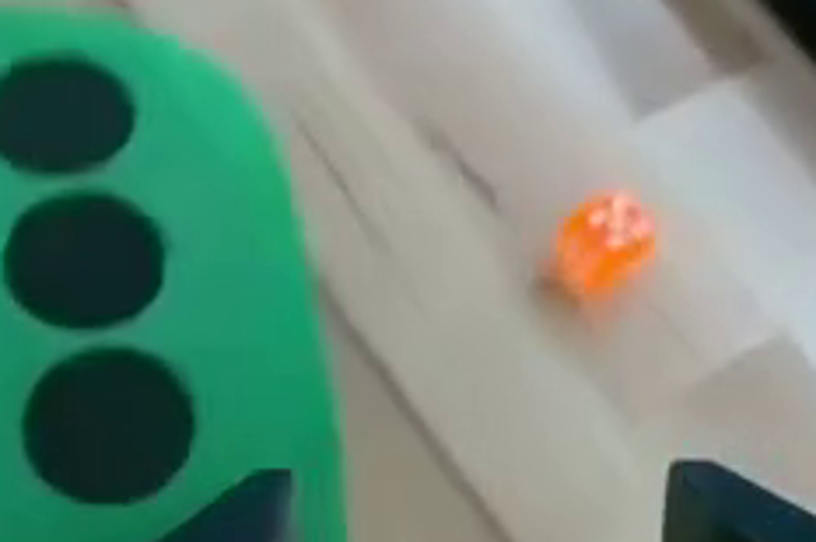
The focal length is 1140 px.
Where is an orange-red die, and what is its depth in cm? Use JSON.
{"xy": [607, 239], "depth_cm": 21.7}
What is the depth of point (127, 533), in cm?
12.3
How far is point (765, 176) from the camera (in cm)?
24.6
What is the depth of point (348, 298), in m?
0.216
